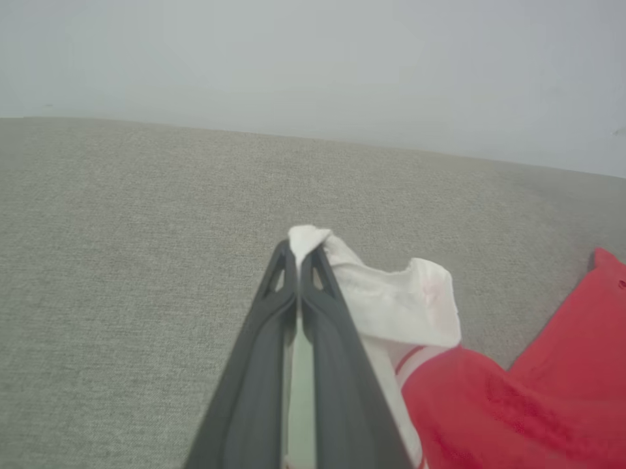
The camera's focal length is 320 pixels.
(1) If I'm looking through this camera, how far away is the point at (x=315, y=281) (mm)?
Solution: approx. 90 mm
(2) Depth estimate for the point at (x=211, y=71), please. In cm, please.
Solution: approx. 51.6 cm
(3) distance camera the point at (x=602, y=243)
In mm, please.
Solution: approx. 326 mm
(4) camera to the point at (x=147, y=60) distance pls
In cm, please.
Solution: approx. 49.9 cm
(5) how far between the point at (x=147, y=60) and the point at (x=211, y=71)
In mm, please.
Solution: approx. 102 mm
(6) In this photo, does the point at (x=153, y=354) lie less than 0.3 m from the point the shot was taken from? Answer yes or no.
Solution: yes
